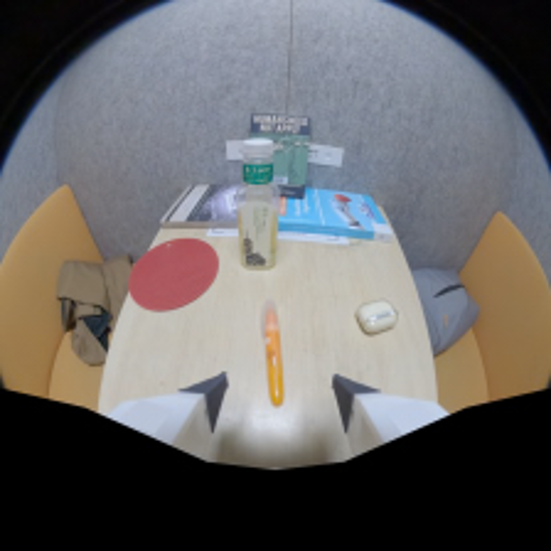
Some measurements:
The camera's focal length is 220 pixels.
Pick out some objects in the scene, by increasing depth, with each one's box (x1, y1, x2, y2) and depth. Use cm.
- orange pen: [263, 300, 283, 406]; 26.0 cm
- white earbud case: [357, 300, 398, 335]; 27.1 cm
- clear plastic bottle: [236, 138, 280, 271]; 27.2 cm
- red round mat: [128, 239, 219, 312]; 34.1 cm
- gray bag: [413, 268, 480, 354]; 45.3 cm
- blue book: [278, 187, 394, 241]; 45.5 cm
- white paper: [226, 140, 344, 167]; 47.0 cm

